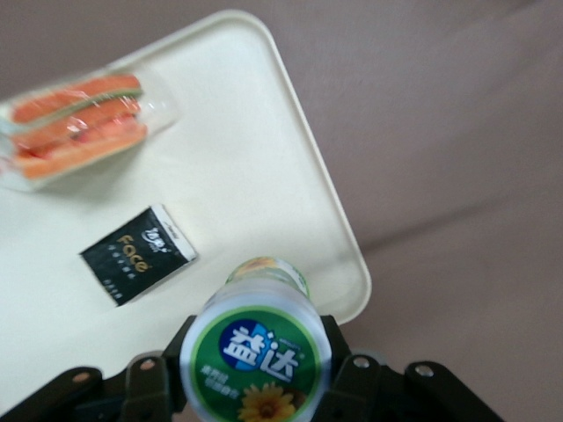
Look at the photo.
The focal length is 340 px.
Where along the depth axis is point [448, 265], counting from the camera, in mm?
288 mm
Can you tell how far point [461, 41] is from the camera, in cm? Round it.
26 cm
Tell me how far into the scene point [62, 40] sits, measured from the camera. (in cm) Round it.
28 cm
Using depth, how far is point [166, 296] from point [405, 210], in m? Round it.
0.22 m
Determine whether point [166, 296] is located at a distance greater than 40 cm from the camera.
Nope
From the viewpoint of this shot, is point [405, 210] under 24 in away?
Yep
